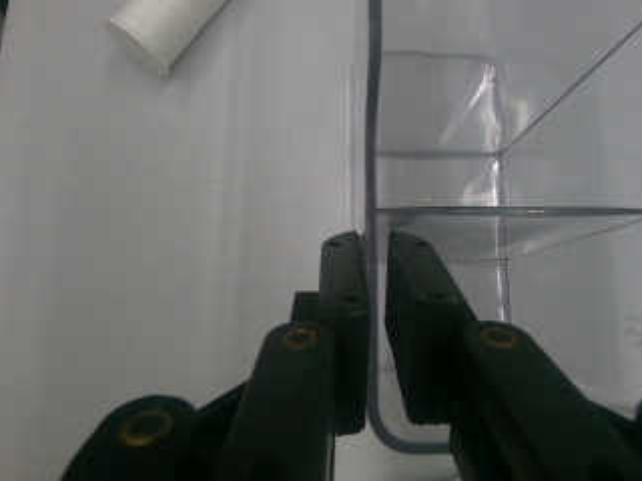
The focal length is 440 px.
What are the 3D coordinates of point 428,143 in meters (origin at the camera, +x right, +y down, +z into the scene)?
(0.043, -0.039, 0.174)

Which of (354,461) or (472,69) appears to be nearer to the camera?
(354,461)

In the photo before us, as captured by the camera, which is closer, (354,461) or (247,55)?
(354,461)

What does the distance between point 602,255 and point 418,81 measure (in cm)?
10.2

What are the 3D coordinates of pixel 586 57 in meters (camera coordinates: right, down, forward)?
(0.111, -0.077, 0.180)

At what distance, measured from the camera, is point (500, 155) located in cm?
17.4

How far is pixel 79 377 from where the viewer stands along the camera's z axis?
16.1 cm

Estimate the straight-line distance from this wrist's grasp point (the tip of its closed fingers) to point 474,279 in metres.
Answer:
0.076

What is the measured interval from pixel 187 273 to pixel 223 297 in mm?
17

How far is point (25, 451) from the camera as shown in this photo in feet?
0.517

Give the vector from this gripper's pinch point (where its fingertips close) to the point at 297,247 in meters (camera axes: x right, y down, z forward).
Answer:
(-0.019, -0.004, 0.056)

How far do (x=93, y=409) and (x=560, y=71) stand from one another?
0.743 feet

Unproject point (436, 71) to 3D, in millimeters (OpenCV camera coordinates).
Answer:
(48, -70, 179)

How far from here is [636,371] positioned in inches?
6.47

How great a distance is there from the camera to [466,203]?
0.560 feet

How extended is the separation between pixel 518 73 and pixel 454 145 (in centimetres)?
4.2

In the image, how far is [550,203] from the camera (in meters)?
0.173

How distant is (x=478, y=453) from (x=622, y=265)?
0.145 meters

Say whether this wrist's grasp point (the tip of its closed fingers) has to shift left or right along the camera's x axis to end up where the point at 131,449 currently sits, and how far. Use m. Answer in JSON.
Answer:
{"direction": "left", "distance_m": 0.032}

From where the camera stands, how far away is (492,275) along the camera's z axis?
0.170 metres

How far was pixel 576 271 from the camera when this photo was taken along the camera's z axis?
0.559 ft

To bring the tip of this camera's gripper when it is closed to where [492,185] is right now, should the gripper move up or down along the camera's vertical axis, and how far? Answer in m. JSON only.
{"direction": "up", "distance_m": 0.028}

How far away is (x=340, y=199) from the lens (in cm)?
17.1

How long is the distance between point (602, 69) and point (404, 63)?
0.274 ft
